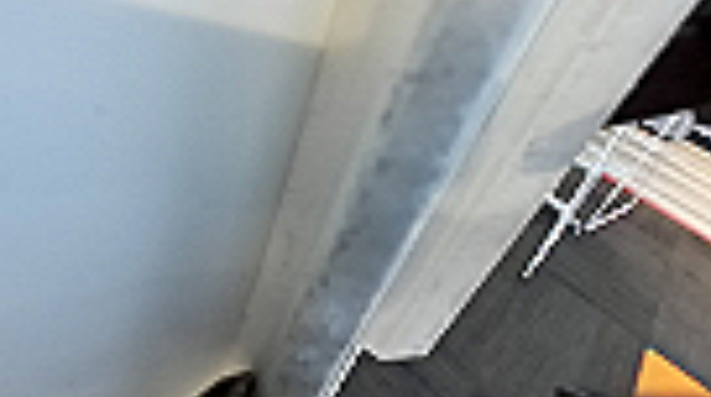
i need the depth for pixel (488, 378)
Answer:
Its depth is about 132 cm.
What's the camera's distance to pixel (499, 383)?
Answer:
That's 132 cm.
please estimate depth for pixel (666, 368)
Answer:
That's 157 cm.
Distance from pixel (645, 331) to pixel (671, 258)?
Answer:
approx 56 cm
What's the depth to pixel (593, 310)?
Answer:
I'd say 166 cm.
